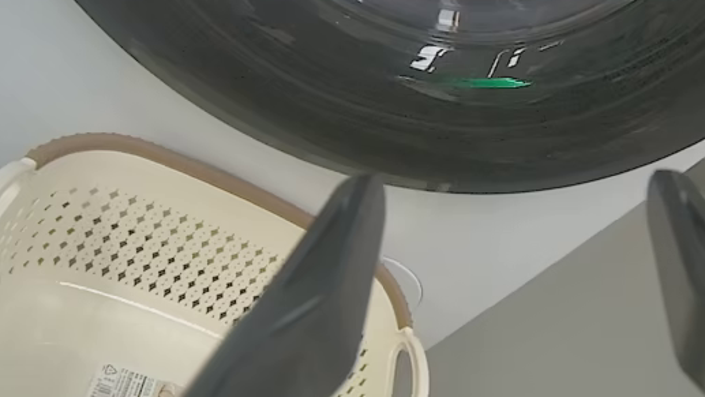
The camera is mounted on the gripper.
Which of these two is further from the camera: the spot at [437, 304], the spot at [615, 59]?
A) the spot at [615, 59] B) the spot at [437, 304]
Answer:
B
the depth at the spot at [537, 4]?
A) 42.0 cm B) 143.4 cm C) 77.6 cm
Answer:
A
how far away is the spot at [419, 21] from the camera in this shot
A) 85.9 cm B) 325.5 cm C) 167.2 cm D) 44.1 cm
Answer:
D
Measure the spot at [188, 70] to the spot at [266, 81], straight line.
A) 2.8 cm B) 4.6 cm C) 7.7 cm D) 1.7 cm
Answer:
B
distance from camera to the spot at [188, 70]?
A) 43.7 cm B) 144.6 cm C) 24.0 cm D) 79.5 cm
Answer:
A
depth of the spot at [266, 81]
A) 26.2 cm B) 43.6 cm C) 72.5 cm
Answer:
B
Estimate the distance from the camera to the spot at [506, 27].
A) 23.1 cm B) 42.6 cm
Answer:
B
